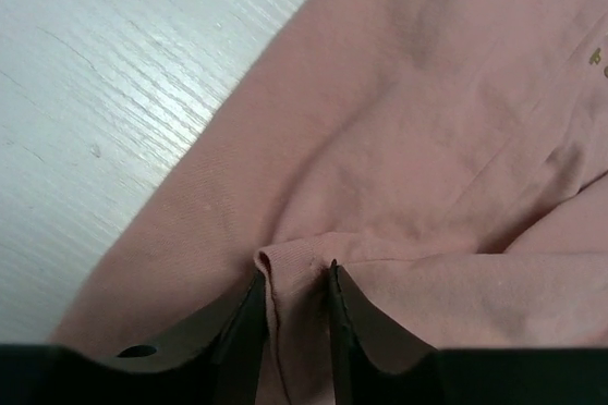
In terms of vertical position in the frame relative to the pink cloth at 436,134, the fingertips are further down.
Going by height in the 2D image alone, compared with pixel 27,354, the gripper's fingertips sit higher.
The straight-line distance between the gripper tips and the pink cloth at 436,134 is 8.0cm.
